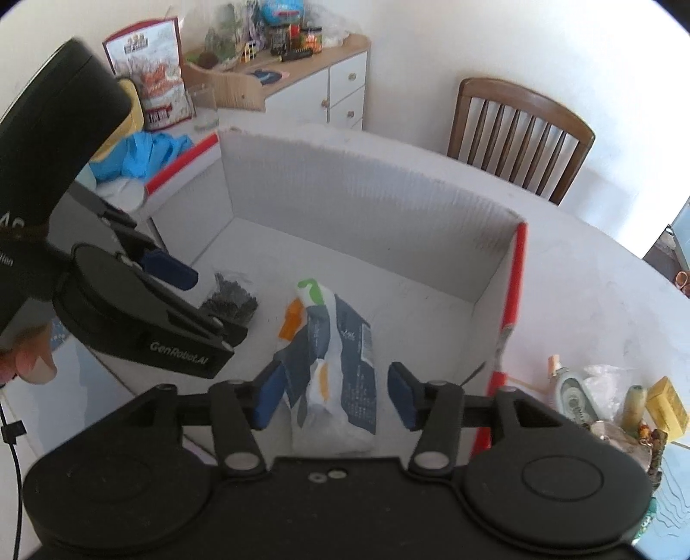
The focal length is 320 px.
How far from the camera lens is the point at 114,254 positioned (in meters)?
0.118

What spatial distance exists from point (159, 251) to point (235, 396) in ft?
0.456

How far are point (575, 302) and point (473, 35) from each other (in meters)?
0.896

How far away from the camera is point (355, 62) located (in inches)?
31.56

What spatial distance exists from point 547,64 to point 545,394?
38.79 inches

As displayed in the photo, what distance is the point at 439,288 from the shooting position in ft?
0.941

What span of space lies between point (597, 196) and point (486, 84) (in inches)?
23.44

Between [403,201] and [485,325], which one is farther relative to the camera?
[403,201]

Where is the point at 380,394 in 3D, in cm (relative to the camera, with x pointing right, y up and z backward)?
(3.2, -7.5, -23.0)

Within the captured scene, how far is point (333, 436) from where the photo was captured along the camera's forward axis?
0.168 m

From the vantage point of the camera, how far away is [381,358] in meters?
0.250

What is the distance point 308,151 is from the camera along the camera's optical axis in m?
0.243

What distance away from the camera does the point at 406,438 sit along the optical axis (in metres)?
0.212

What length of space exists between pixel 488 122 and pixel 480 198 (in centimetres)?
87.1

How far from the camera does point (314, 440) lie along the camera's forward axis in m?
0.172

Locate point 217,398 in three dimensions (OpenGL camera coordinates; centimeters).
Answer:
(-3.3, -2.9, -8.2)

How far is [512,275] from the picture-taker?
0.171 meters

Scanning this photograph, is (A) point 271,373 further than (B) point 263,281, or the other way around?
(B) point 263,281

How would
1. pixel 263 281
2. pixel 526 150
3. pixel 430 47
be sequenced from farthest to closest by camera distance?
pixel 526 150
pixel 430 47
pixel 263 281

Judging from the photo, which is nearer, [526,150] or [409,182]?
[409,182]

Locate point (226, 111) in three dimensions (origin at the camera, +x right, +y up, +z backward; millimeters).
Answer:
(-215, 353, -526)

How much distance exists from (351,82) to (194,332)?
98.6cm

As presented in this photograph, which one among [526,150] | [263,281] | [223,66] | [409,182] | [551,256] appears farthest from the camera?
[526,150]
